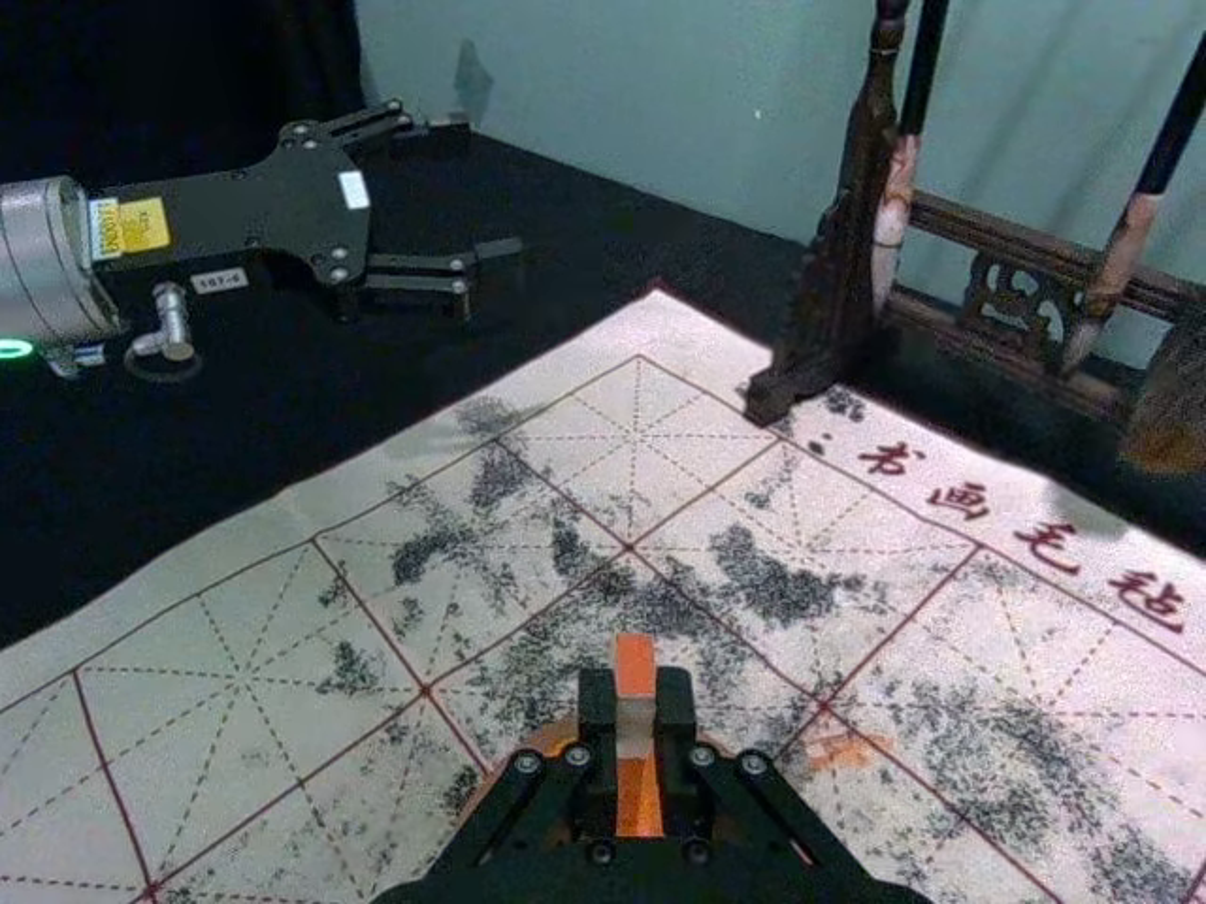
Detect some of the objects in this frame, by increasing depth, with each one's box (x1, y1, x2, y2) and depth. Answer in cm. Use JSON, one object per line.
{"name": "calligraphy brush", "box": [1061, 32, 1206, 377], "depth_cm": 22.8}
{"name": "calligraphy brush", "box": [1119, 294, 1206, 475], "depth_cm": 22.8}
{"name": "white calligraphy felt mat", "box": [0, 292, 1206, 904], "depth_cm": 24.9}
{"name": "dark wooden brush rack", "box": [746, 0, 1206, 428], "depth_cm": 27.8}
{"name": "calligraphy brush", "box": [871, 0, 948, 316], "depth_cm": 28.7}

